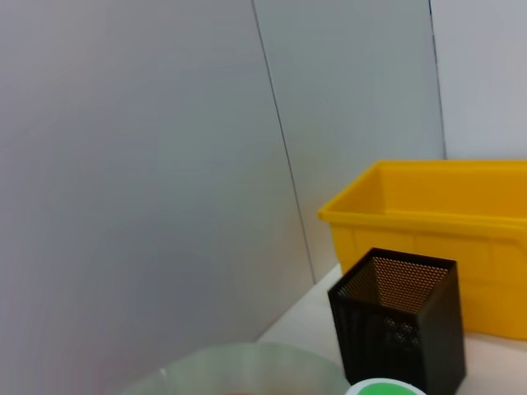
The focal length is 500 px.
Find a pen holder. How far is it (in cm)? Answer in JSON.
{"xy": [403, 330], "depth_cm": 34.2}
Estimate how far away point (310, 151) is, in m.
0.567
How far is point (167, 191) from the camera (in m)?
0.420
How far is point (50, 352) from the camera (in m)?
0.354
